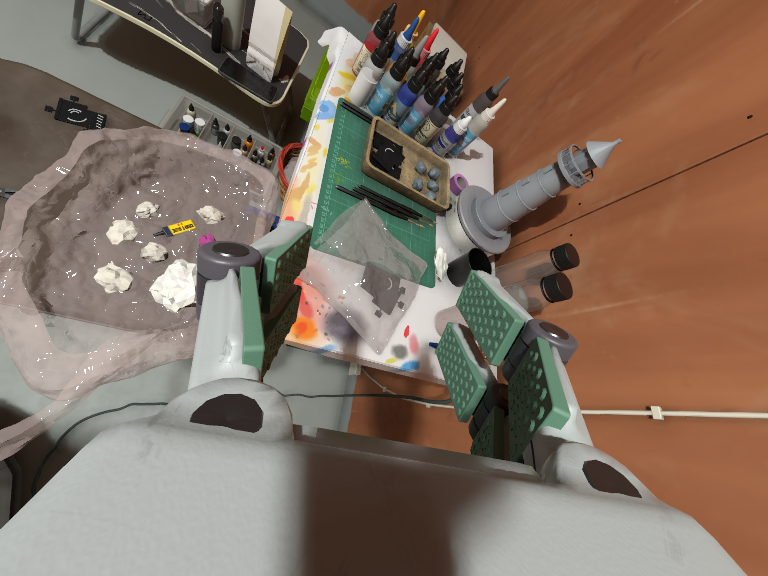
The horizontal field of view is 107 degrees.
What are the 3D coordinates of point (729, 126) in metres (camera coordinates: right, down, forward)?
(0.436, -0.204, 0.360)

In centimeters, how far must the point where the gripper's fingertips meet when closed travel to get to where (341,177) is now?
36.8

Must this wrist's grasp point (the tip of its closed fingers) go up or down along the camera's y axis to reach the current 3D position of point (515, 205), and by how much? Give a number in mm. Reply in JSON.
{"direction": "up", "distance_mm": 147}

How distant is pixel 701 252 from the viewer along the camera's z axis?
0.342 meters

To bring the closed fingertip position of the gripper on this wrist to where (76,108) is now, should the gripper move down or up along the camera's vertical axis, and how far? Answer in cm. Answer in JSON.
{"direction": "up", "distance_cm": 32.2}

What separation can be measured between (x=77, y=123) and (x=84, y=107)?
3.7cm

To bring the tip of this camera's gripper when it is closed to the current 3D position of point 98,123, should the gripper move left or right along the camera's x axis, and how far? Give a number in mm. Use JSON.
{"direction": "left", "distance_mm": 506}

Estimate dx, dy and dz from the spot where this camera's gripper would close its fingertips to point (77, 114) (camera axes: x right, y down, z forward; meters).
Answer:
(-0.530, -0.310, 0.366)

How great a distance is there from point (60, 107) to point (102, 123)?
0.054 m

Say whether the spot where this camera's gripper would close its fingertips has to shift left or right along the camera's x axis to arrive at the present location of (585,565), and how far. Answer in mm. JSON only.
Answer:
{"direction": "right", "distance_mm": 23}

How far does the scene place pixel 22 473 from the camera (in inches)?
24.42

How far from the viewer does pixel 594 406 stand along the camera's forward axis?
382 mm

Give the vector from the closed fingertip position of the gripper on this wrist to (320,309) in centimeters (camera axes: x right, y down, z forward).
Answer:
(-8.0, 1.8, 23.7)

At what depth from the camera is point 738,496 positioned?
10.41 inches

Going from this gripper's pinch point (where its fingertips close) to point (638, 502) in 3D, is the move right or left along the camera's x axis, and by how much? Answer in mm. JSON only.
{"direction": "right", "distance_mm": 37}

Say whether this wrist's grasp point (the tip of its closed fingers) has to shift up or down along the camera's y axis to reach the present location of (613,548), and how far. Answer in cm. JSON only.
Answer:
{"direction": "down", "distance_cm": 2.1}

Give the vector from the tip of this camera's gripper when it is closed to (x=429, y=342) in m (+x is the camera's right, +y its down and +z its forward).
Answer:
(0.071, 0.074, 0.307)

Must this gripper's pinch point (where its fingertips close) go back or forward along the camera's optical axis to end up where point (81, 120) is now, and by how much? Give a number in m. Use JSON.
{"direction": "forward", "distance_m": 0.366}

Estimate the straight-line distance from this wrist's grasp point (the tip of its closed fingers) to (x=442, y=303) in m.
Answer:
0.370
